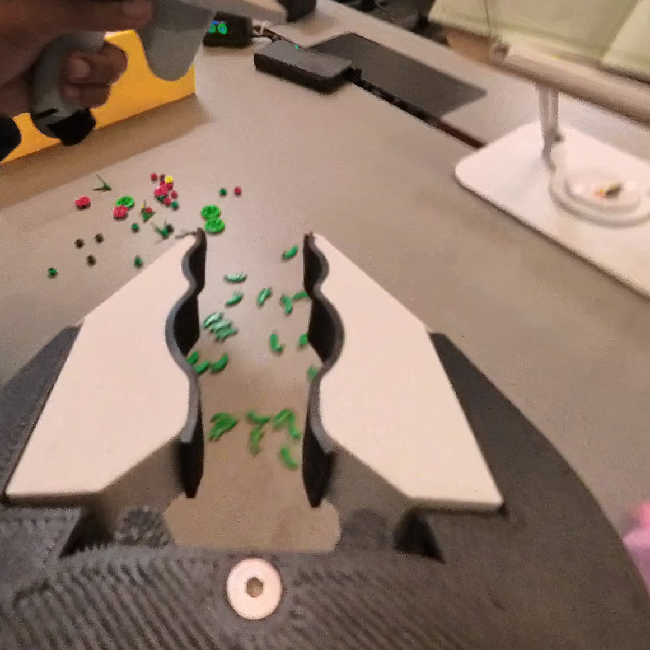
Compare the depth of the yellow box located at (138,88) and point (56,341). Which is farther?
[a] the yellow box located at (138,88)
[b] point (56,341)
a
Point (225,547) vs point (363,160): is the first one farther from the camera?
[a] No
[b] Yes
a
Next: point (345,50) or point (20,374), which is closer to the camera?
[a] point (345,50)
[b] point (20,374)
b
